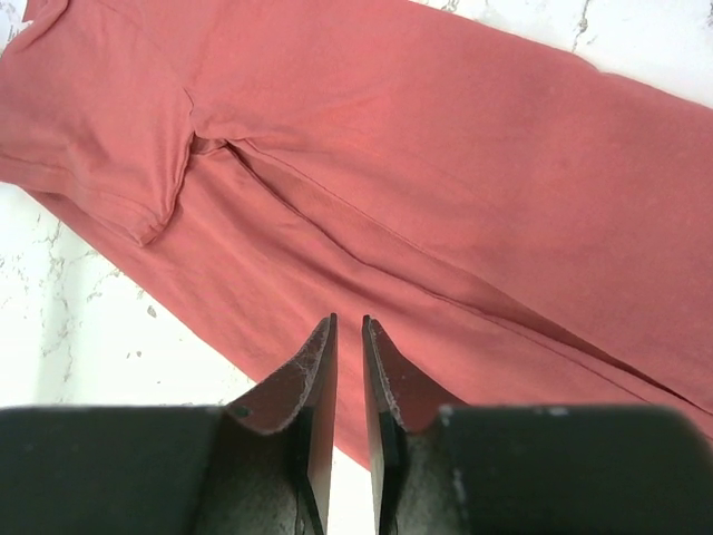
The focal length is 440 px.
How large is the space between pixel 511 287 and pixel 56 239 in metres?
0.36

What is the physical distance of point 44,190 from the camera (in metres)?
0.36

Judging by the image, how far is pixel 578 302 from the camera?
0.22 metres

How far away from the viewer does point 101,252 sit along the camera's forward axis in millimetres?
336

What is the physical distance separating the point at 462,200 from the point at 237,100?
0.541 ft

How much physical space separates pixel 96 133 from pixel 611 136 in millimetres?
358

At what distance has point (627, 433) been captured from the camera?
0.107 feet

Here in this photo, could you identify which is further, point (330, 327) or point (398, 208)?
point (398, 208)

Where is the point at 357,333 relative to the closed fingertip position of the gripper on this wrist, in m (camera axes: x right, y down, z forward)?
(0.003, 0.018, 0.108)

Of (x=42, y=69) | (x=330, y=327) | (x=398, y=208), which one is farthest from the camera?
(x=42, y=69)

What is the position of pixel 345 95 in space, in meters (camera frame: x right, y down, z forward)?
(-0.005, -0.106, 0.265)

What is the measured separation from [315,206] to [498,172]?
0.11 metres

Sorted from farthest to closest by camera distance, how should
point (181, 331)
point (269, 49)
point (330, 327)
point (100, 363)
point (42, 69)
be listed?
point (42, 69)
point (100, 363)
point (181, 331)
point (269, 49)
point (330, 327)

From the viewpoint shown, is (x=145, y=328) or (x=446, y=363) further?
(x=145, y=328)

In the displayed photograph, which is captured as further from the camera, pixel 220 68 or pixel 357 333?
pixel 220 68

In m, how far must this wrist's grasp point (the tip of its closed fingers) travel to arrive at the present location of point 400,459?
0.10

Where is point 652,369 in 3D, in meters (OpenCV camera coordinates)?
(0.141, 0.048, 0.204)

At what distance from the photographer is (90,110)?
1.134 ft

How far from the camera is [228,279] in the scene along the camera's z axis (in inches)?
11.54

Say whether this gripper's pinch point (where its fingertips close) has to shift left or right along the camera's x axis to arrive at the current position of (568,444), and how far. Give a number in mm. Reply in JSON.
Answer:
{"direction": "right", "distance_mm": 18}

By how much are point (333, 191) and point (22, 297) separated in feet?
0.99

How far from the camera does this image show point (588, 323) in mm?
214

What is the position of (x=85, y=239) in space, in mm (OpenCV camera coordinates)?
(-214, -23, 343)

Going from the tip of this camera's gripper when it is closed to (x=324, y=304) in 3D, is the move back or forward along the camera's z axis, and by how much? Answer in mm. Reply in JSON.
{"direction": "forward", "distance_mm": 116}

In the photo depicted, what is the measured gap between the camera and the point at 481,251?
233 millimetres

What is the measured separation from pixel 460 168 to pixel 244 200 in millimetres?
141

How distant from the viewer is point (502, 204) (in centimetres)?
23.0
